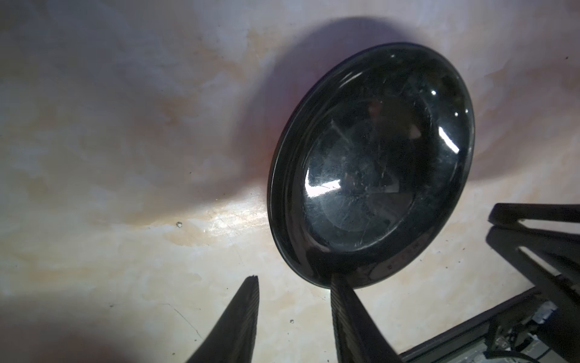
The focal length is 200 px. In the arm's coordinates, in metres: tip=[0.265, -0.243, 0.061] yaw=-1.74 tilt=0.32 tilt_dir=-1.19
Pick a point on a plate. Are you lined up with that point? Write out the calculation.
Plate: at (370, 163)
Going straight down, the gripper lands at: (269, 229)
Gap right in the picture ≈ 0.063 m
Gap up in the picture ≈ 0.044 m
Picture right, in the arm's axes = (cos(yaw), sin(yaw)) = (cos(-1.74), sin(-1.74)) = (-0.168, -0.986)
Picture up, in the arm's axes = (-sin(yaw), cos(yaw)) = (0.986, -0.168)
Move = gap right × picture right + gap up × picture up = 0.063 × (-0.168, -0.986) + 0.044 × (0.986, -0.168) = (0.033, -0.070) m
Target = tip + move = (0.265, -0.243) + (0.033, -0.070) = (0.298, -0.313) m
Length of the move = √(0.033² + (-0.070)²) = 0.077 m
Lined up (within 0.02 m)? 0.077 ≥ 0.02, so no
